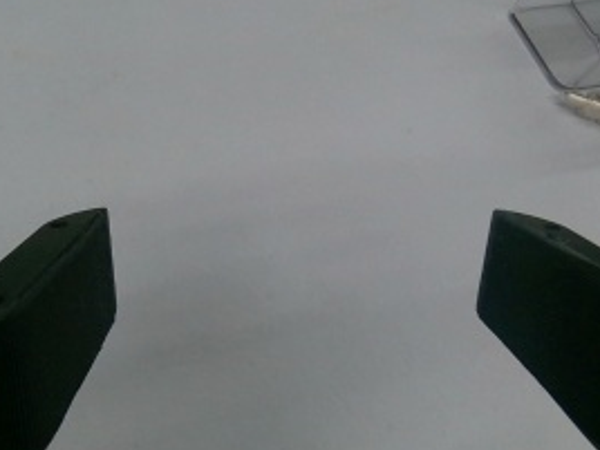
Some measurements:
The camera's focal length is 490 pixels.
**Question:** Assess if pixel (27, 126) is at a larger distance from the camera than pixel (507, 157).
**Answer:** no

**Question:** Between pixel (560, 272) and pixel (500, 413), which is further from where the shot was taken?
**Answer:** pixel (500, 413)

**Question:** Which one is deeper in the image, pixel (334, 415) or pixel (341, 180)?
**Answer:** pixel (341, 180)

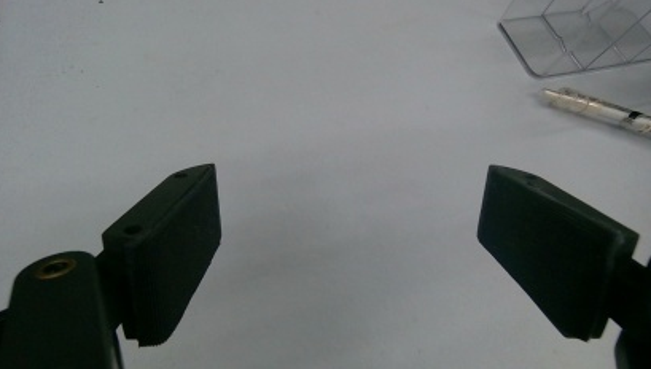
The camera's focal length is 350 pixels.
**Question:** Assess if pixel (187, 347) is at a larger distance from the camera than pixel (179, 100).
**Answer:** no

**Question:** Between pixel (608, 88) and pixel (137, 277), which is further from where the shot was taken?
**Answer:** pixel (608, 88)

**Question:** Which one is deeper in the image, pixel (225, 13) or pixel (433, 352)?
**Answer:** pixel (225, 13)

